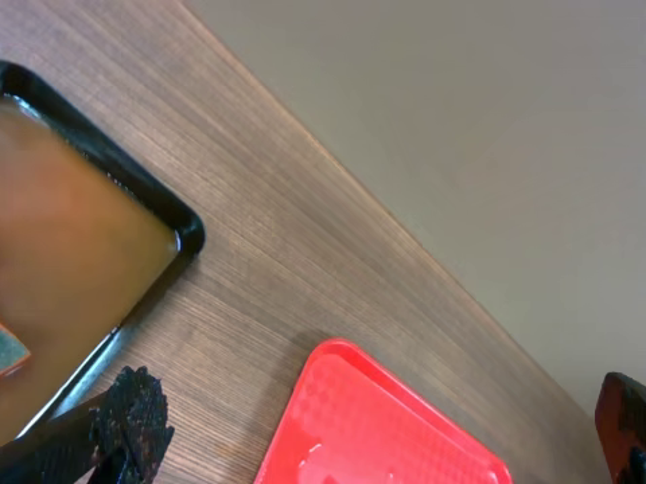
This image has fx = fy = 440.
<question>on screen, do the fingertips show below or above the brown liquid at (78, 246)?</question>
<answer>below</answer>
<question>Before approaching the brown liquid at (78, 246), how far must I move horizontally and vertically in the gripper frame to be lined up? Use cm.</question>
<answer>22.3 cm to the left / 7.1 cm down</answer>
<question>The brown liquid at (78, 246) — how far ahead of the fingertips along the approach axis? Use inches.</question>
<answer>8.5 in</answer>
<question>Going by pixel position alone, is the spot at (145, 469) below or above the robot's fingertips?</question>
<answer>below</answer>
